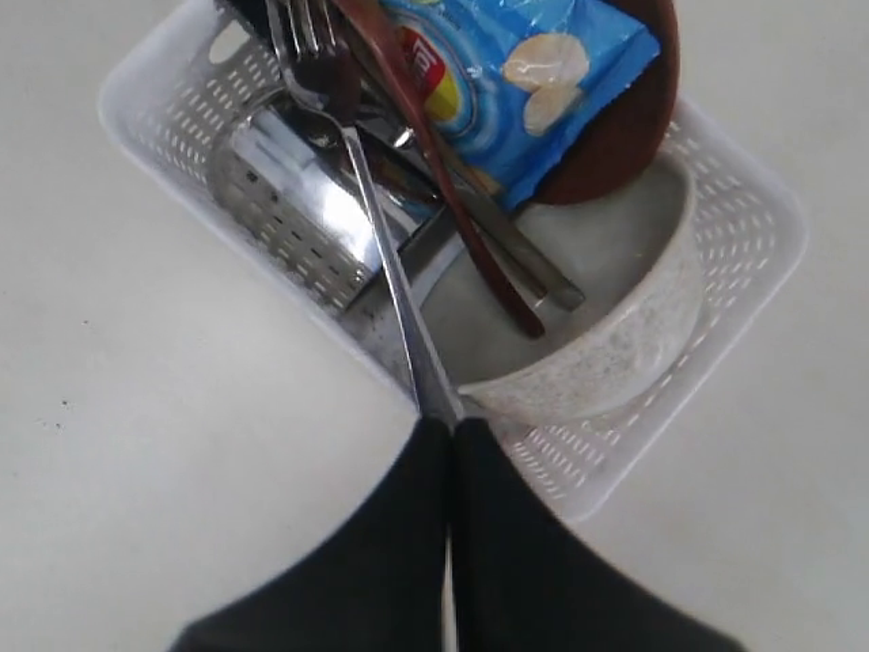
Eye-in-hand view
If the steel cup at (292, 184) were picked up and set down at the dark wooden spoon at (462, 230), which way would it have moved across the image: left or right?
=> right
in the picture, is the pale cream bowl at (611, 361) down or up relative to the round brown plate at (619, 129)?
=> down
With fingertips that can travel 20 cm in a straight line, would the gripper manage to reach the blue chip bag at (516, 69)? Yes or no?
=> yes
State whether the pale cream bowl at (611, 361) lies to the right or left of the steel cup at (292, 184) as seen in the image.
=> right
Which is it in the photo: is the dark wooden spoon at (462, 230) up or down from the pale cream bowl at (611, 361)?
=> up
